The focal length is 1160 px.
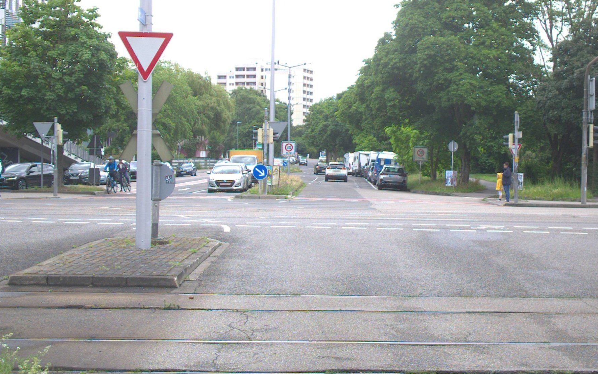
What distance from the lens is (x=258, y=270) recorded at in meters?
15.4

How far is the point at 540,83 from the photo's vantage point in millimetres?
64940

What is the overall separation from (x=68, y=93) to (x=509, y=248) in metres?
35.3

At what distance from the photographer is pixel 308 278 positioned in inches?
578

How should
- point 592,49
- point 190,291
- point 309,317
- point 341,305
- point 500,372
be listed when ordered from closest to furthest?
point 500,372, point 309,317, point 341,305, point 190,291, point 592,49

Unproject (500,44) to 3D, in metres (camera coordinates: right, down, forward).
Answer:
(11.65, -8.20, 66.77)

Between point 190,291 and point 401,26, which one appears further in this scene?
point 401,26

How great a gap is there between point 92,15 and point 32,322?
4230 cm

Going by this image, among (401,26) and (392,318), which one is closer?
(392,318)

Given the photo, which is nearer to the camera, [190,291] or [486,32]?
[190,291]

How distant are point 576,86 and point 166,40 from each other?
151 feet

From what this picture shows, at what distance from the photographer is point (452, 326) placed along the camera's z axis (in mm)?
10946

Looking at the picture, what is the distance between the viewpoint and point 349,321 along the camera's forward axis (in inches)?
436

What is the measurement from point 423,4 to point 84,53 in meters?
25.4

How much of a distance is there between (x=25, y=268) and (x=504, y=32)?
52.7m

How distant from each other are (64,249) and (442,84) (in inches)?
1952

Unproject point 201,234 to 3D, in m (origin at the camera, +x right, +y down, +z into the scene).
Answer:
(-1.74, 0.84, 20.77)

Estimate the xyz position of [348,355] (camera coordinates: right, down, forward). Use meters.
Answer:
(0.40, 1.34, 9.27)

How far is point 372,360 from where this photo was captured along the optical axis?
909 cm

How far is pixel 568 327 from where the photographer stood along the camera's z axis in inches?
431

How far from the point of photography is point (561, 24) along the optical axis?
68662 millimetres

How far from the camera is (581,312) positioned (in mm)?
12135

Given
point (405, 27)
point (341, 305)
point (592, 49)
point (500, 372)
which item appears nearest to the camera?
point (500, 372)
